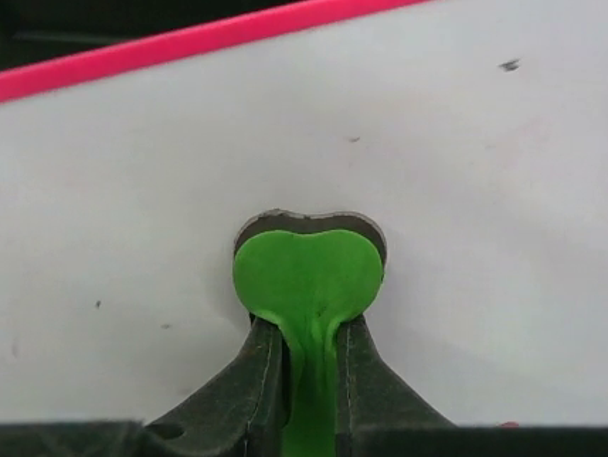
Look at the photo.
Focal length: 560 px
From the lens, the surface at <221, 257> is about 0.14 metres away.
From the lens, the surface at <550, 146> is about 0.14 metres away.
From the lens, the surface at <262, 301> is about 0.13 metres away.
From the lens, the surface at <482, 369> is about 0.16 metres away.
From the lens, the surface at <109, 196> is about 0.14 metres away.
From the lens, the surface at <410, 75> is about 0.13 metres away.
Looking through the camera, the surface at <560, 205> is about 0.15 metres away.
